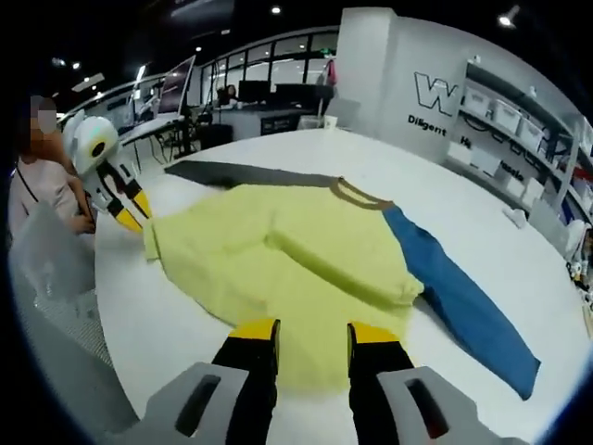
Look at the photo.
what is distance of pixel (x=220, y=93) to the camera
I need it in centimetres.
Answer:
Its depth is about 282.5 cm.
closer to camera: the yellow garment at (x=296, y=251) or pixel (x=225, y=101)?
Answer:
The yellow garment at (x=296, y=251) is closest.
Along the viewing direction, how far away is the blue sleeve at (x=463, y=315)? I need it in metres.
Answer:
Its depth is about 0.171 m.
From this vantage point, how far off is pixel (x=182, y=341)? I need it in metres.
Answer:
0.136 m from the camera.
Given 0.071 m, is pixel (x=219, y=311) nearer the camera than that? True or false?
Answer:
false
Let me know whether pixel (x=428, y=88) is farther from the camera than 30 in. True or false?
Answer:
true
